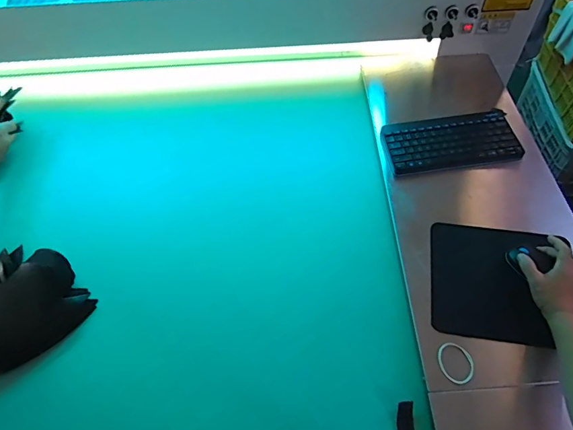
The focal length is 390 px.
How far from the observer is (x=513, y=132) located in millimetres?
827

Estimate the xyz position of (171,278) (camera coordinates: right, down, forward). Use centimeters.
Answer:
(-25.5, 14.1, 91.8)

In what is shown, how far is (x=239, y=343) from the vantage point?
35.51 inches

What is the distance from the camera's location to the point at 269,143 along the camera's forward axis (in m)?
0.982

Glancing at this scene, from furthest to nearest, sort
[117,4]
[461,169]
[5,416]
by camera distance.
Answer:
[117,4] > [461,169] > [5,416]

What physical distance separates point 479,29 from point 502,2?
3.11 inches

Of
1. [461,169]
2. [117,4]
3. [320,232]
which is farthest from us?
[117,4]

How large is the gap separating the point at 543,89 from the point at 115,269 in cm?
190.5

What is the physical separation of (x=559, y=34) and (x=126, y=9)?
5.489 feet

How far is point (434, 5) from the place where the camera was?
91.2 cm

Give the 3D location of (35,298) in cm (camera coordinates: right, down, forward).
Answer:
(-43.6, 14.4, 73.3)

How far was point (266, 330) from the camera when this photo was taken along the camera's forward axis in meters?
0.911

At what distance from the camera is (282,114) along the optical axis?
992 mm

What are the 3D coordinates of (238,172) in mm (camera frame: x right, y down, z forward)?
(-116, -107, 982)

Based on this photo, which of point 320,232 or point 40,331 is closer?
point 40,331

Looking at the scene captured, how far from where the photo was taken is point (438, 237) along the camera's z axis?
0.713 metres

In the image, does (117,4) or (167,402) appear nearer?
(167,402)

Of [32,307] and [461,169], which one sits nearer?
[32,307]

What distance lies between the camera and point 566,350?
51.5 centimetres

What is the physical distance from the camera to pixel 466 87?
40.59 inches

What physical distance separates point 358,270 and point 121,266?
0.518m

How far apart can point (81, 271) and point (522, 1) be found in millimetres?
1181

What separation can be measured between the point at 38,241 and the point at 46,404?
30.5 cm
